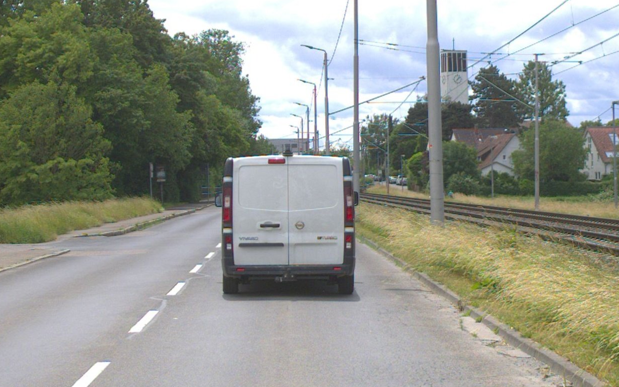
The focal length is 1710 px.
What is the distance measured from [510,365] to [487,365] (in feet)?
0.70

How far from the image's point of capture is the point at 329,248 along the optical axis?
74.3ft

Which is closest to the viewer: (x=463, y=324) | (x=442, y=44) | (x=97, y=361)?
(x=97, y=361)

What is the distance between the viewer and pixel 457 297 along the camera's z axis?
78.0ft

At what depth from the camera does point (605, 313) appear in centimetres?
1268

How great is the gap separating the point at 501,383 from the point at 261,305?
29.3 ft

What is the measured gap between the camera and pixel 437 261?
1024 inches

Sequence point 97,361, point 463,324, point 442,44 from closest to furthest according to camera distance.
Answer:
point 97,361 → point 463,324 → point 442,44

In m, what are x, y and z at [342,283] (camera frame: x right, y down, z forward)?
(0.43, 1.18, 22.62)

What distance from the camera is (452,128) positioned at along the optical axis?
29562 mm

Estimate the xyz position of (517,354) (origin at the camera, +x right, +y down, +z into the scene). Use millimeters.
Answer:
(1938, 1491, 16007)

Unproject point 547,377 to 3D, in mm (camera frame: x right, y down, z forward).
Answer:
(1933, 1486, 13934)

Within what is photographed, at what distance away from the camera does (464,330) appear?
61.1ft

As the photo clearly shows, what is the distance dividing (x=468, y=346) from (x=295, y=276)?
6.04 m

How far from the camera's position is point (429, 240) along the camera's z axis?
29.9m

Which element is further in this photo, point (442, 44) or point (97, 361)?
point (442, 44)

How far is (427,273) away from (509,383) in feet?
50.0

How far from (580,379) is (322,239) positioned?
9.81m

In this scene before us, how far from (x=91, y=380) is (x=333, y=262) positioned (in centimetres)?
925

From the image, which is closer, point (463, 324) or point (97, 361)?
point (97, 361)

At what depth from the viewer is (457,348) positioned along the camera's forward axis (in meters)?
16.6

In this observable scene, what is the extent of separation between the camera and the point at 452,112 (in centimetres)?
2956
